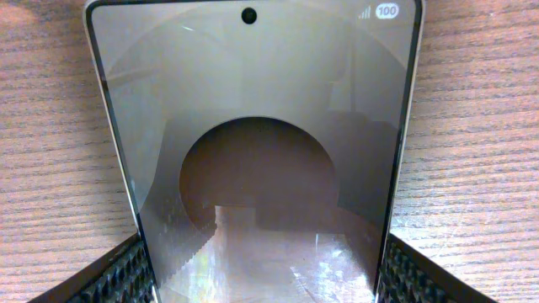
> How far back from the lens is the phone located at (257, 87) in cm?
6.8 cm
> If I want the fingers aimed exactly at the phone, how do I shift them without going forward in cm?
left by 0.3 cm / up by 5.7 cm
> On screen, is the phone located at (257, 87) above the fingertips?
yes
